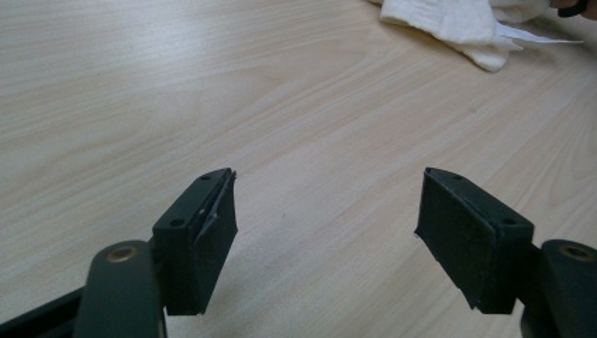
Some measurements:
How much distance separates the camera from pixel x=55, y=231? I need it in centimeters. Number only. 13.0
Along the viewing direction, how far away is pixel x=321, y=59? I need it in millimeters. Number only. 229
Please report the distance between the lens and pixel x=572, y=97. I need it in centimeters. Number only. 27.4
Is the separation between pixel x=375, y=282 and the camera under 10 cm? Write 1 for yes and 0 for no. 0
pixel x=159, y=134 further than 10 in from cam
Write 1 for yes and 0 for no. 0
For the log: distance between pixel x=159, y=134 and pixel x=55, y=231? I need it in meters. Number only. 0.065
